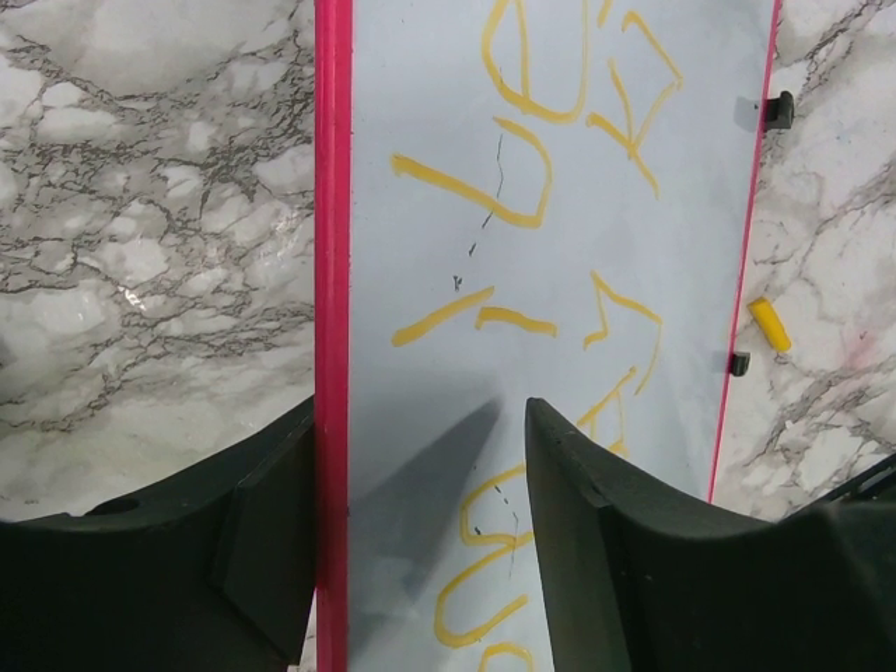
**Is the target, the yellow marker cap, left or right of where the fingers are?**
Right

**Can you confirm the board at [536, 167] lies to the right of the end effector? True or false?**
True

**Along the approach vector, what's the offset from the TCP to the board? Round it.**
5 cm

